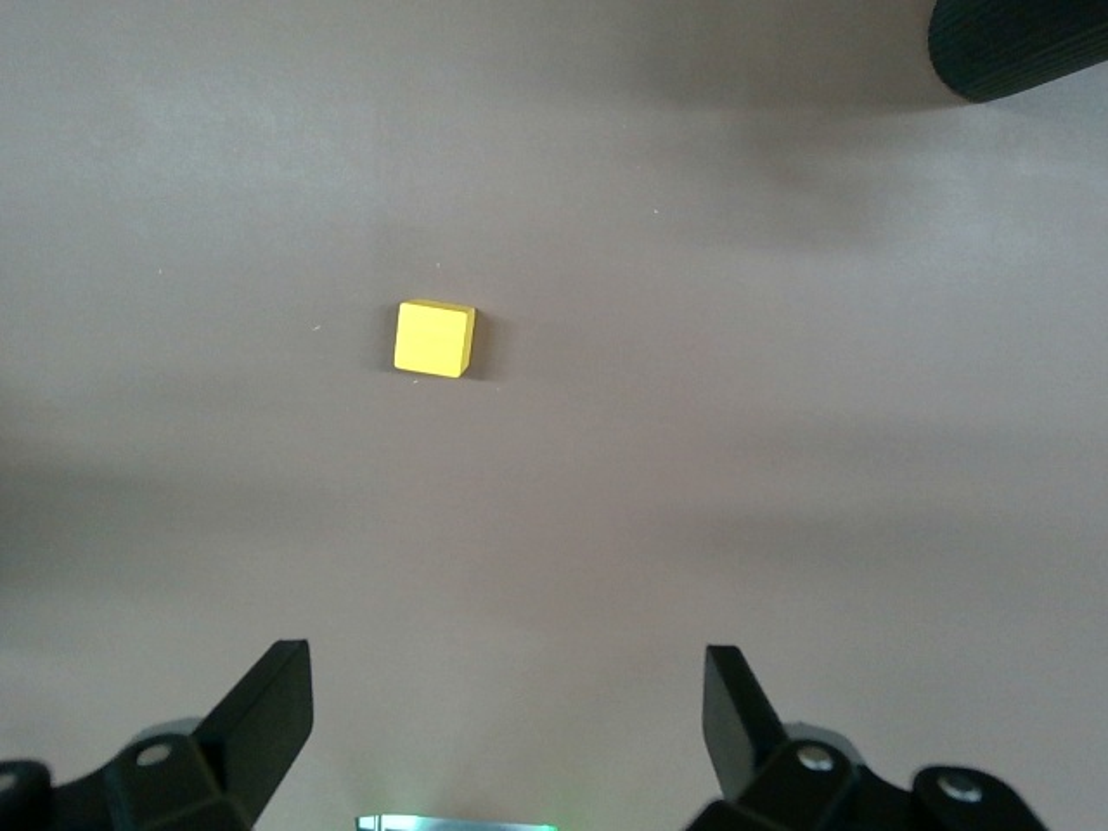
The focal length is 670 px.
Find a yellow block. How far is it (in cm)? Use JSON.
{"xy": [433, 329], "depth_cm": 49.0}
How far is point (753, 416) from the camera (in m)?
0.55
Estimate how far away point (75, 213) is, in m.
0.52
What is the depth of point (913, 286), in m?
0.52
